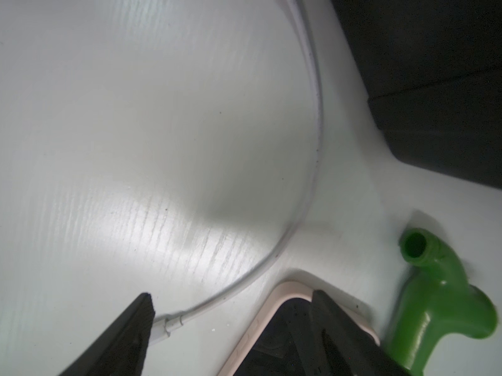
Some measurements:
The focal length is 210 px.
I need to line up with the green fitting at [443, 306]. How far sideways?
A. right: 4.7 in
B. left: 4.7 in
A
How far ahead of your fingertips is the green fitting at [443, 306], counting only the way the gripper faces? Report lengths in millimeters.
17 mm
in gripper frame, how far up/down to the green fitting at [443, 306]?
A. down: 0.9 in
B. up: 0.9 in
A
